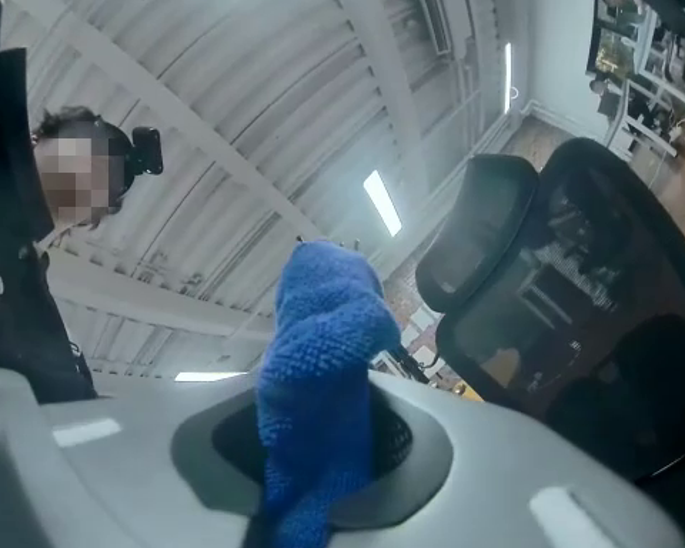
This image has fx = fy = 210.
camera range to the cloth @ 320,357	0.07 meters
